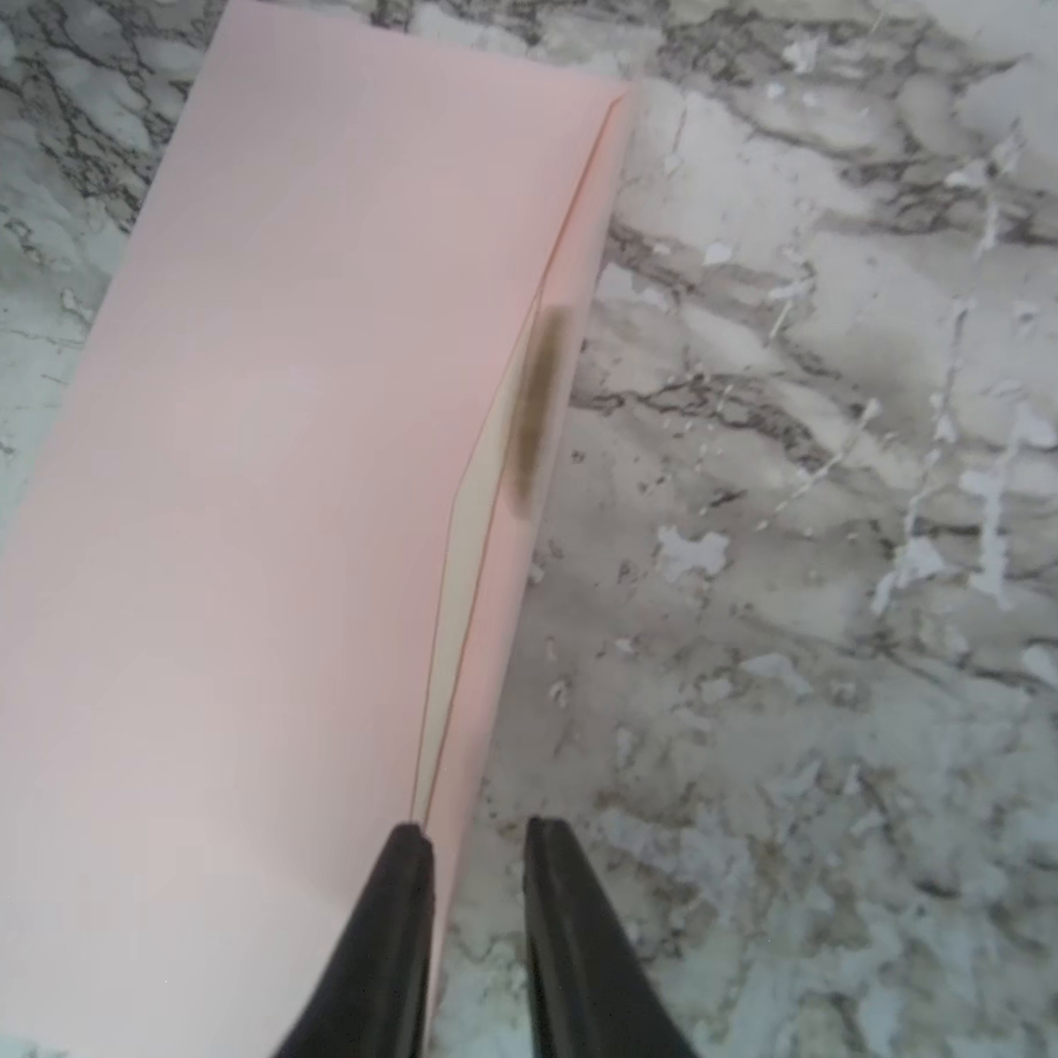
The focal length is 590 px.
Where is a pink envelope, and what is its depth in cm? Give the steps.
Pixel: (220, 694)
Edge pixels: (40, 455), (511, 636)
Size in pixels = sqrt((511 - 40)^2 + (636 - 455)^2) = 505 px
Actual size ≈ 11.0 cm
Distance = focal length * actual size / size in pixels = 590 * 11.0 / 505 = 12.9 cm
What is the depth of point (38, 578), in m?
0.12
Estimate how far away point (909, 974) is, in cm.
10.9
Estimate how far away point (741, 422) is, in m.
0.13
